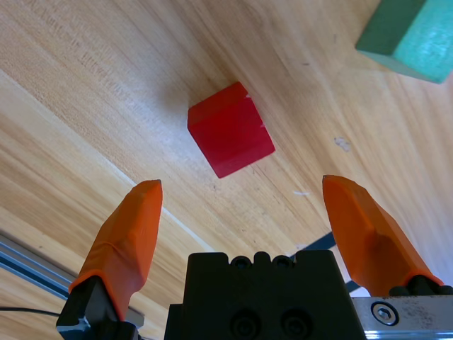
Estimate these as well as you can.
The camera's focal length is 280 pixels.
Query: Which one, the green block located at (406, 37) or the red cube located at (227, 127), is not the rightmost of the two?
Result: the red cube
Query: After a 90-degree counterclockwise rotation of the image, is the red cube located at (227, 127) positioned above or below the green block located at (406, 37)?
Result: below
